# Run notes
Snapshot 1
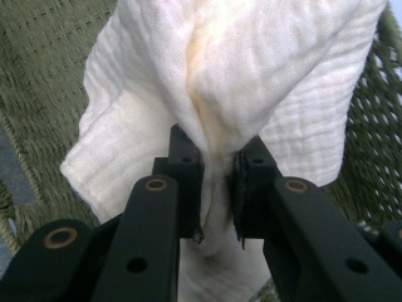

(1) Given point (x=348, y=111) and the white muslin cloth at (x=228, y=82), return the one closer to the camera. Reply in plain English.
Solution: It looks like the white muslin cloth at (x=228, y=82) is nearer.
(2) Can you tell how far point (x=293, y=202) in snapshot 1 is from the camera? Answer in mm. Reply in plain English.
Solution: I'd estimate 72 mm.
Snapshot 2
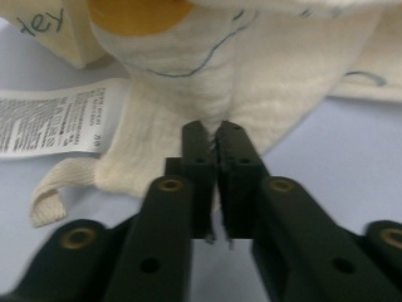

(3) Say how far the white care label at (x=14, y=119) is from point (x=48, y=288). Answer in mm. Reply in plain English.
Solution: roughly 89 mm
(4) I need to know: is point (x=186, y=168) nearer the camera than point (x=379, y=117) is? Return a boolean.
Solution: True
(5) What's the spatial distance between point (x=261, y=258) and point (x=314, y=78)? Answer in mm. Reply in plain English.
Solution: About 71 mm apart.
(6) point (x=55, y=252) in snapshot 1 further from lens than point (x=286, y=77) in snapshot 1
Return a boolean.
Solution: False
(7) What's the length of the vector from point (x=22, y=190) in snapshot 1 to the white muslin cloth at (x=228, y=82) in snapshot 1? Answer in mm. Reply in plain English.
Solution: They're about 176 mm apart.
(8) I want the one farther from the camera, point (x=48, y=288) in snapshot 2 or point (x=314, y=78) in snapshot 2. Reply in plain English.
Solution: Point (x=314, y=78) in snapshot 2.
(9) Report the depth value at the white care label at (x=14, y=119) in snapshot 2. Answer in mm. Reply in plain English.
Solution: About 111 mm.
